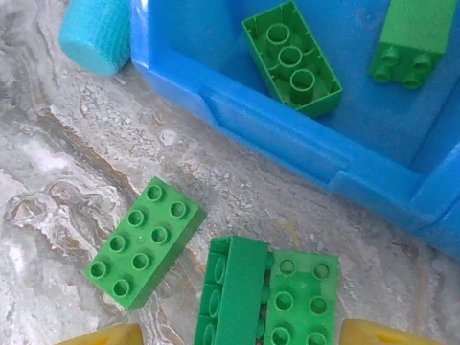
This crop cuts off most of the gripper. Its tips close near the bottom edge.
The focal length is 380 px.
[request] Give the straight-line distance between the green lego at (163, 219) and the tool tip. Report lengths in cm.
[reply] 11.2 cm
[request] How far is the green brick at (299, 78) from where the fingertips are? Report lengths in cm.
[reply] 15.2 cm
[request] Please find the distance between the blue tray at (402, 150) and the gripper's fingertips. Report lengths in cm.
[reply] 15.3 cm
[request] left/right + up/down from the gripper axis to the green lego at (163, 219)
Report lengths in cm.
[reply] 4.0 cm to the left; 2.1 cm down
